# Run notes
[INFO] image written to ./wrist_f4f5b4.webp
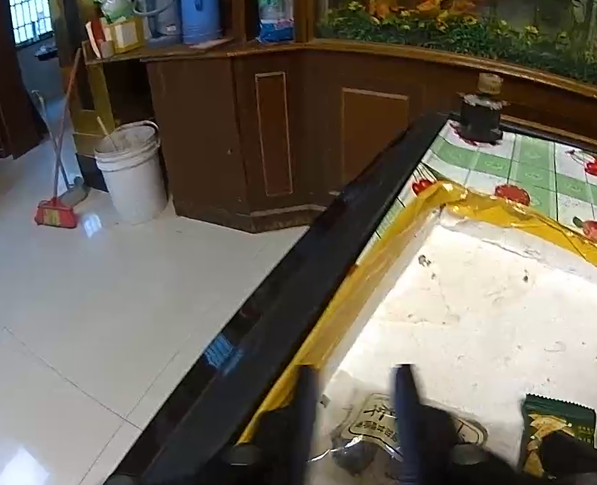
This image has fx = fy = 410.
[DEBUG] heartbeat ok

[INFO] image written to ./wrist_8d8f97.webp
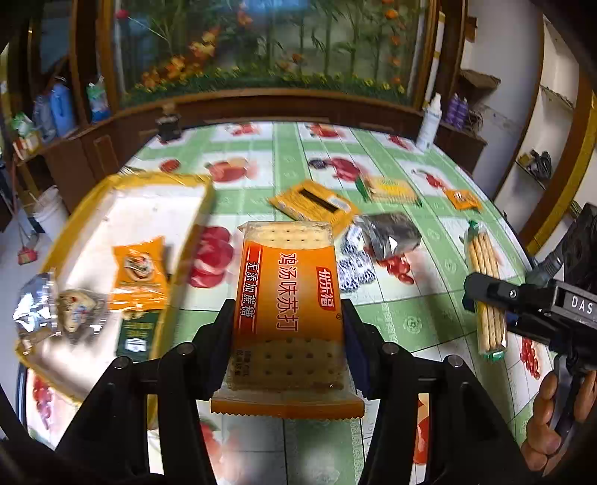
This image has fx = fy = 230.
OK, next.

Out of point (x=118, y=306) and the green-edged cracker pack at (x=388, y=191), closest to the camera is point (x=118, y=306).
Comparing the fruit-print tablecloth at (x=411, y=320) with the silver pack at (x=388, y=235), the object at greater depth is the silver pack.
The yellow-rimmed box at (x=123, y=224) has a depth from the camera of 0.26 m.
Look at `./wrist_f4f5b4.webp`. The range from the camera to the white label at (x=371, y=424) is 0.17 m.
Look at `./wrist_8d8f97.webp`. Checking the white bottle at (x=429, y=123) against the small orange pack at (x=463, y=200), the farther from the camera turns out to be the white bottle.
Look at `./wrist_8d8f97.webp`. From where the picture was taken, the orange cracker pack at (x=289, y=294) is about 0.11 m away.
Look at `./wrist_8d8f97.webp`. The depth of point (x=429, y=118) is 0.45 m.
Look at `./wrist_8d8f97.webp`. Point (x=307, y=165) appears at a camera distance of 0.39 m.
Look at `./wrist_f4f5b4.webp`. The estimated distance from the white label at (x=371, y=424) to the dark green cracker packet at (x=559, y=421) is 0.12 m.
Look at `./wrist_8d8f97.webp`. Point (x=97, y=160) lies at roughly 0.95 m from the camera.
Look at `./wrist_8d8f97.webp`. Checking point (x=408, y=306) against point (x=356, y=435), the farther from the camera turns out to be point (x=408, y=306).
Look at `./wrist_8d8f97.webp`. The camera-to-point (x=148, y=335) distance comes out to 0.17 m.
